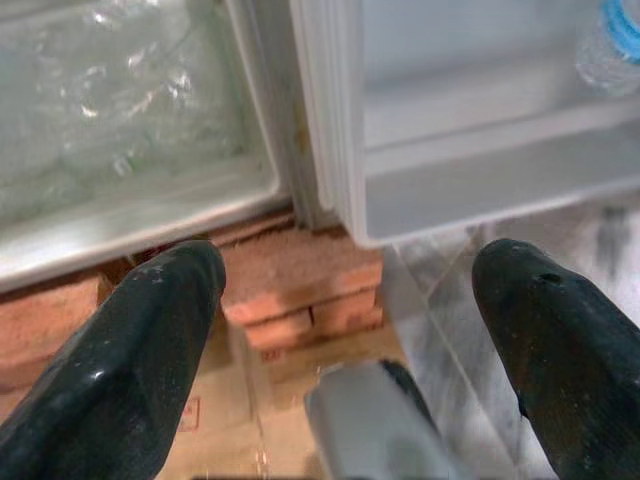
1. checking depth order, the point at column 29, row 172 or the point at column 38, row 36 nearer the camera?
the point at column 38, row 36
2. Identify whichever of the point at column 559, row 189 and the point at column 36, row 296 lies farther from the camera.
the point at column 36, row 296
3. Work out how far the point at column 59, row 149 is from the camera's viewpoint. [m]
~0.473m
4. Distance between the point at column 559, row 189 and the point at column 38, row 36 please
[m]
~0.506m
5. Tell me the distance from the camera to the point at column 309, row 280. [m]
~0.499m
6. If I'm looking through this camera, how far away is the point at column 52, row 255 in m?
~0.494m
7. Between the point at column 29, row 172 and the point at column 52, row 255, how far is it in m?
~0.102m
